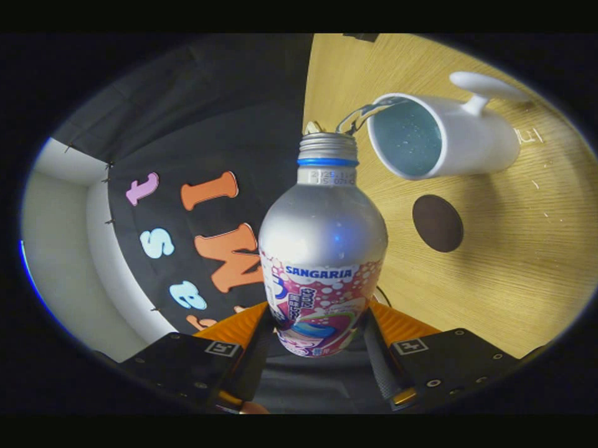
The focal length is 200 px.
Need the camera-distance difference: the point at (219, 130) minus the pink printed label at (334, 295). Don't use digits. sixty-four centimetres
Need the camera-distance difference: the point at (428, 308) minus the point at (375, 259). Don't use digits. eighteen centimetres
Need the camera-distance difference: the point at (240, 155) minus the point at (395, 205). Don't use digits. forty-nine centimetres
How far does the camera sit from the point at (289, 200)? Don't use digits. nine centimetres
Estimate depth: the point at (261, 320). Don't use digits. eleven centimetres
Find the real distance, not the image one, between the pink printed label at (334, 295) and the point at (289, 200). Don't use digits. five centimetres
